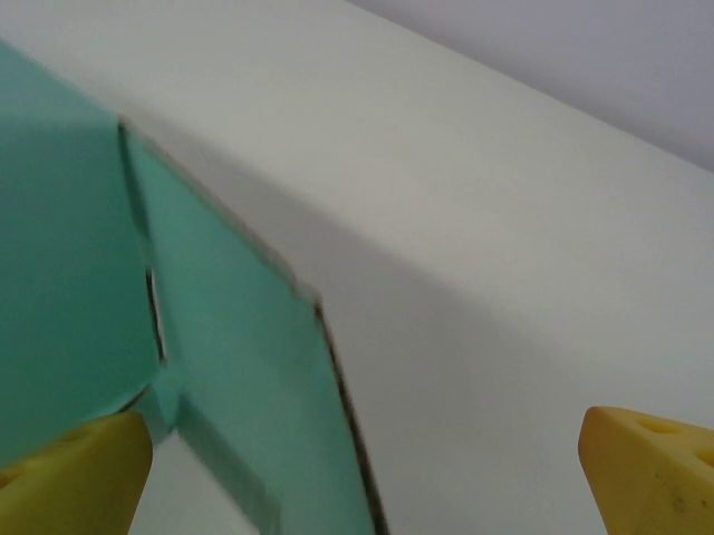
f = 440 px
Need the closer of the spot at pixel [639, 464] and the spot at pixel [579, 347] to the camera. spot at pixel [639, 464]
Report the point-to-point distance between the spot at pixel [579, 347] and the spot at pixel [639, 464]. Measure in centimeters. 23.1
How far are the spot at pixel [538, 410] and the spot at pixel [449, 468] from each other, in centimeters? 6.8
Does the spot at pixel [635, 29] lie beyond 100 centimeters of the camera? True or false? false
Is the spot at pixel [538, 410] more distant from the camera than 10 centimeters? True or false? true
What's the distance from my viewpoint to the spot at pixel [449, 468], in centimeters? 22.8
